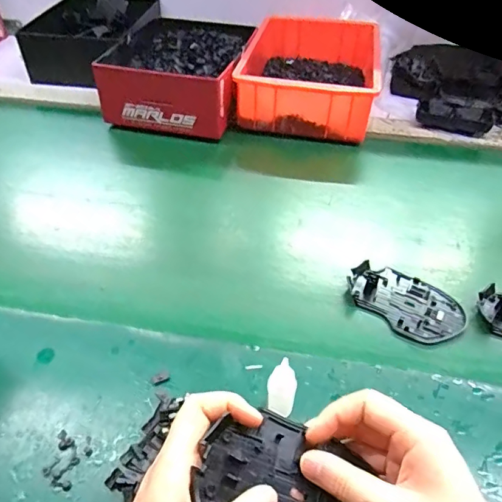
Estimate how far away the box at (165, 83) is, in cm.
72.0
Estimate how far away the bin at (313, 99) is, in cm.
74.1
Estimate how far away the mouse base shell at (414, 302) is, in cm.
45.7
